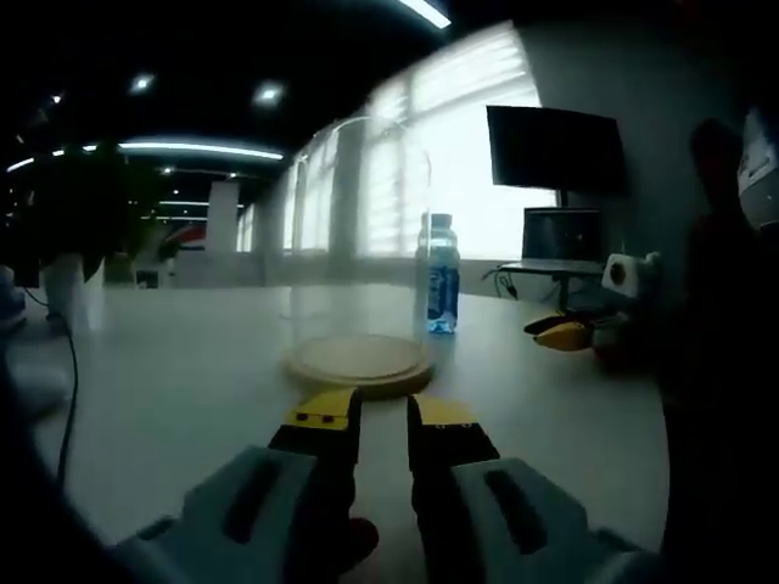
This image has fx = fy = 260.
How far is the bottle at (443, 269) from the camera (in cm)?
46.9
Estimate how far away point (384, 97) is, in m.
2.046
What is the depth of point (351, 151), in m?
0.208
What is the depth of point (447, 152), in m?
1.586
